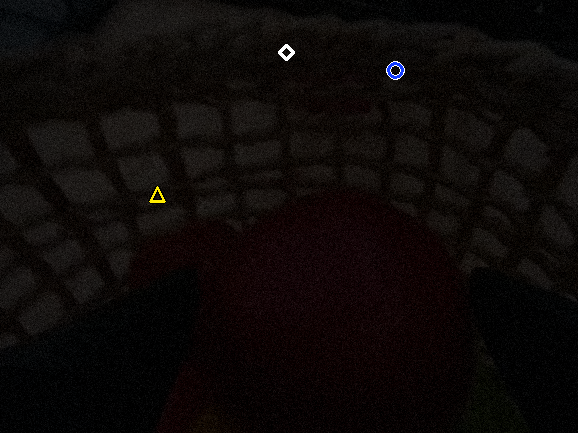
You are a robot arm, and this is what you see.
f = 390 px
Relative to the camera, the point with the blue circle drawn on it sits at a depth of 13.7 cm.
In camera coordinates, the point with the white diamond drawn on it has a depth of 13.4 cm.
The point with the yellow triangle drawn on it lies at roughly 18.2 cm from the camera.
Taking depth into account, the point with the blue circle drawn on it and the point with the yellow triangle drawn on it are 11.6 cm apart.
